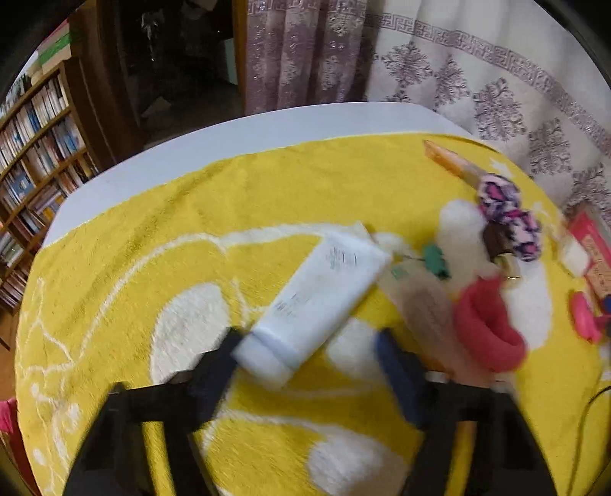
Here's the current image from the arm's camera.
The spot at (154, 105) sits 68.5 inches from the camera.
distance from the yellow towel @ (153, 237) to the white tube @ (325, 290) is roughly 5.7 inches
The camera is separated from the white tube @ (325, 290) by 4.9 inches.
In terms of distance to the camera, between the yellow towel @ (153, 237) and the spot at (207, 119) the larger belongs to the spot at (207, 119).
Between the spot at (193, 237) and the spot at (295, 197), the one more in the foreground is the spot at (193, 237).
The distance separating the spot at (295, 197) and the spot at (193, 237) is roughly 3.4 inches.
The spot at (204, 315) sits 4.9 inches from the camera.
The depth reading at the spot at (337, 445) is 3.5 inches.
